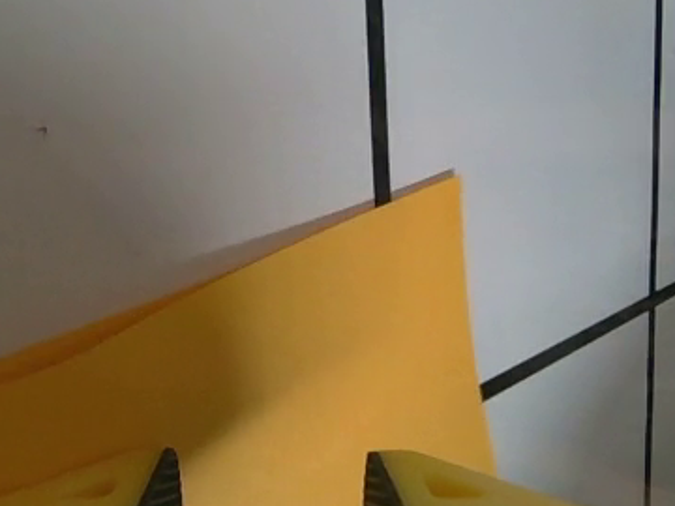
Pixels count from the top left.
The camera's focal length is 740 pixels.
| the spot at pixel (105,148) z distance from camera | 8 cm |
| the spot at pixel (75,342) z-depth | 8 cm |
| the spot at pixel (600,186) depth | 17 cm |
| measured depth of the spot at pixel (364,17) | 11 cm |
